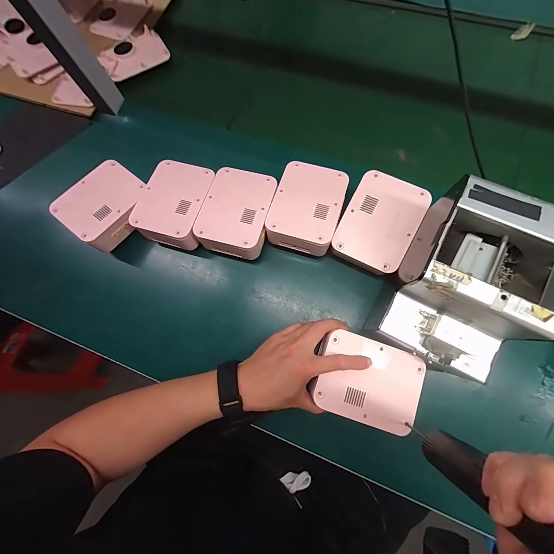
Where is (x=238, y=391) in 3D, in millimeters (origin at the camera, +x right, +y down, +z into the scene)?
(-45, 134, 300)

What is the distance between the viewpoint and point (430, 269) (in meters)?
0.247

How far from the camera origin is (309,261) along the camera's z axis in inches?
16.25

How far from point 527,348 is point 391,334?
0.725ft

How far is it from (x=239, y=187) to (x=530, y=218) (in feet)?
1.128

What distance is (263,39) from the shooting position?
71.6 cm

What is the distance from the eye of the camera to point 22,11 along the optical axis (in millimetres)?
344

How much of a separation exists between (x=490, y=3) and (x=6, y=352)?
150.6 centimetres

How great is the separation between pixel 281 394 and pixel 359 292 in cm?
19.3

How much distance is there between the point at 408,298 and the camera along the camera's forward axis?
12.10 inches

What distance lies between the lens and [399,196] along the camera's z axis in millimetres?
355

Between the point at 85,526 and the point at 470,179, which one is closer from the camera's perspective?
the point at 470,179

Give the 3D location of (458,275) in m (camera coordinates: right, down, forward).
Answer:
(0.171, -0.001, 0.242)

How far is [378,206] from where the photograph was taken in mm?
358

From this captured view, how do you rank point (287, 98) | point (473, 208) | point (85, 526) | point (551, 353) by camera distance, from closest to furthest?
point (473, 208), point (85, 526), point (551, 353), point (287, 98)

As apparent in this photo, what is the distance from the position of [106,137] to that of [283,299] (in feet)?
1.630

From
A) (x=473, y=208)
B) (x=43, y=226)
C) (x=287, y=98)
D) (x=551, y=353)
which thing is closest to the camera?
(x=473, y=208)

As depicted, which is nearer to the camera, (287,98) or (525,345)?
(525,345)

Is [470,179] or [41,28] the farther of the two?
[41,28]

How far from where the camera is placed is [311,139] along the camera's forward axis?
52.0 centimetres

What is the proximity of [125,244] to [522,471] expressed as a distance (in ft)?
1.725

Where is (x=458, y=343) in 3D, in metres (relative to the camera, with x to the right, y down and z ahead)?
(0.191, 0.070, 0.269)

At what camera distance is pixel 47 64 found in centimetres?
54.6
